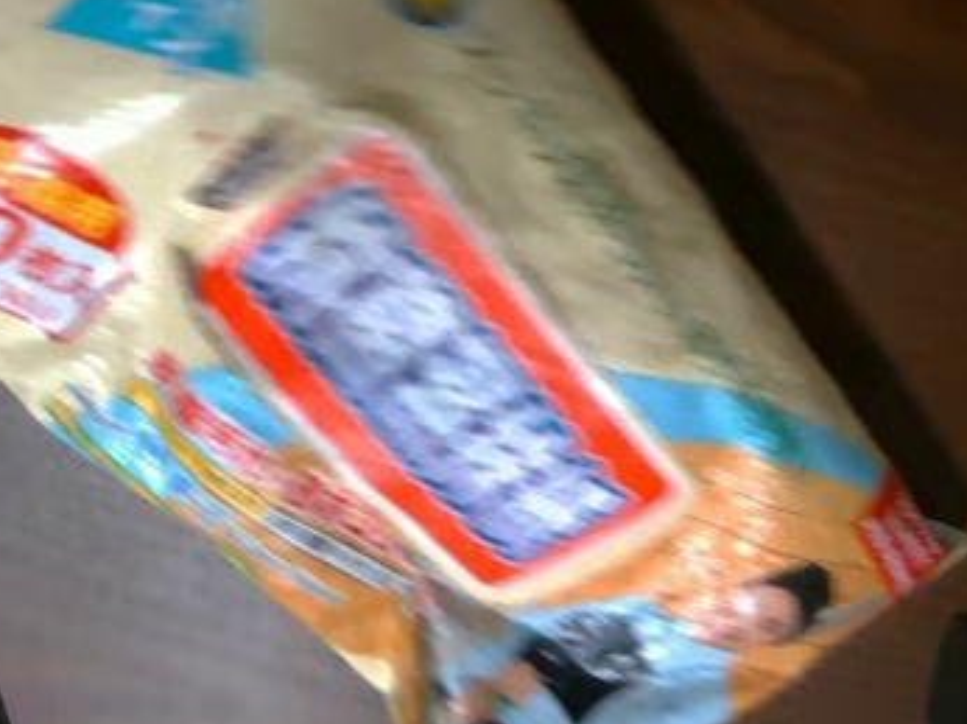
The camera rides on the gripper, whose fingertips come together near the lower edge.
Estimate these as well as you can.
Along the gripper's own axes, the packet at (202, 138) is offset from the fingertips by 3.6 cm left, 4.9 cm up and 6.8 cm forward.
